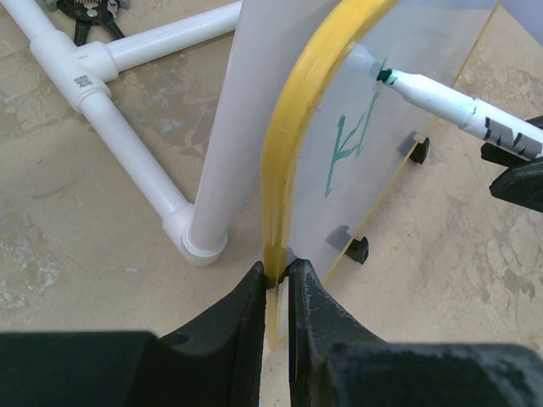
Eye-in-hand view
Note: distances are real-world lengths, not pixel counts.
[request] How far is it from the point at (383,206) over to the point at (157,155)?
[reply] Approximately 23.4 cm
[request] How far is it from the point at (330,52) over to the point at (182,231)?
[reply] Approximately 23.7 cm
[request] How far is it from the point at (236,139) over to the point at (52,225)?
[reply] Approximately 21.1 cm
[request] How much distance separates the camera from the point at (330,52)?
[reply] Approximately 7.4 cm
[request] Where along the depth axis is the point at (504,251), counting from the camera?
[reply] Approximately 40.9 cm
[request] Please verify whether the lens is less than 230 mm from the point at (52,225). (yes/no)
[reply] No
